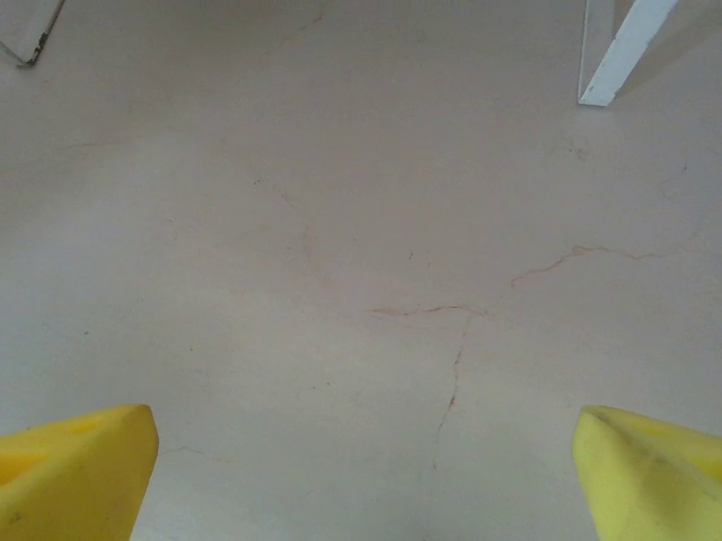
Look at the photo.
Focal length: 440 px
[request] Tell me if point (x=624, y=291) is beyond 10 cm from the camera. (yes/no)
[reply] Yes
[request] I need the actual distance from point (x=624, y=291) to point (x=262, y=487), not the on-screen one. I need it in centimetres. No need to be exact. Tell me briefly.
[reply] The segment joining point (x=624, y=291) and point (x=262, y=487) has a length of 15 cm.
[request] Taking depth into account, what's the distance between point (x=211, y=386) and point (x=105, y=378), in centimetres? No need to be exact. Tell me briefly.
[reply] From point (x=211, y=386) to point (x=105, y=378) it is 5 cm.
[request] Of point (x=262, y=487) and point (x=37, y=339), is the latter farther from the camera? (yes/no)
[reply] Yes
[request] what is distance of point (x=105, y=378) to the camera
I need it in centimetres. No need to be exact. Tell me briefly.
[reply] The distance from the camera to point (x=105, y=378) is 18 cm.
